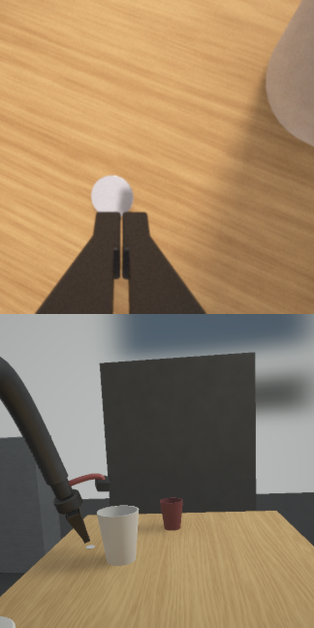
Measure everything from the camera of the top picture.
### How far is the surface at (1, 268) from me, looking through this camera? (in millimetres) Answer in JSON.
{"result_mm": 164}

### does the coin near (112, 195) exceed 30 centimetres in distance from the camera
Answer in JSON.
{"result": false}

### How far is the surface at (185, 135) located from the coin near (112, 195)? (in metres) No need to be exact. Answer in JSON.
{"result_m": 0.05}

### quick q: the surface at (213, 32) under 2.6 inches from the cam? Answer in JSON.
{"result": false}

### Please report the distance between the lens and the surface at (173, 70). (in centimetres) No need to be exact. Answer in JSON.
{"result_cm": 15}

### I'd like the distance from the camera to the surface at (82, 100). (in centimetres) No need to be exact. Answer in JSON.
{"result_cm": 15}

